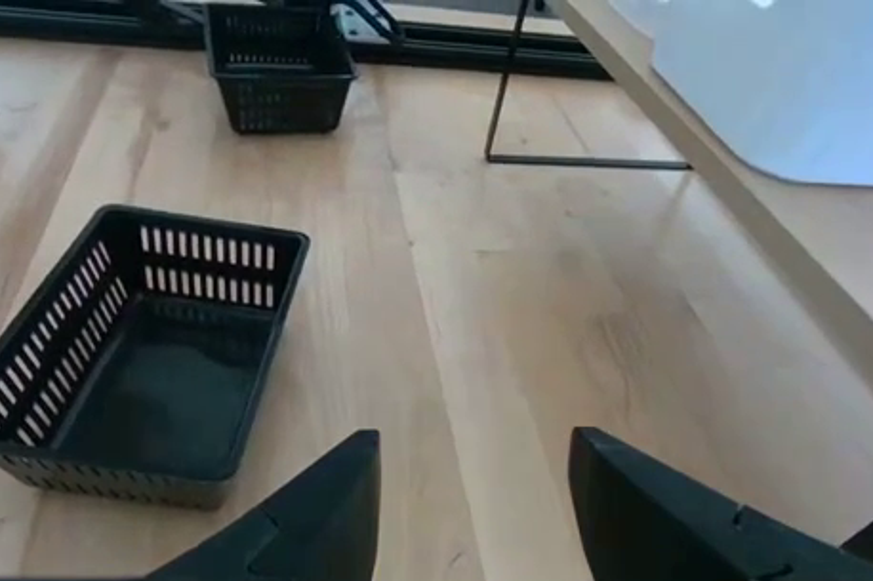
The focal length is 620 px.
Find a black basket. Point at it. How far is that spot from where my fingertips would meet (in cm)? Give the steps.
Where the fingertips would meet: pixel (474, 452), depth ~ 10.9 cm
Black basket: pixel (103, 402), depth ~ 30.1 cm
Forward = object depth - fingertip depth = 30.1 - 10.9 = 19.2 cm
Right of the fingertips ~ -16.2 cm
Down from the fingertips ~ 0.9 cm
Total distance = sqrt(forward**2 + right**2 + down**2) = sqrt(19.2**2 + (-16.2)**2 + 0.9**2) = 25.1 cm
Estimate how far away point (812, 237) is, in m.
0.218
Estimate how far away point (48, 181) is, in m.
0.418
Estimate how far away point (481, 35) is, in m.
0.673
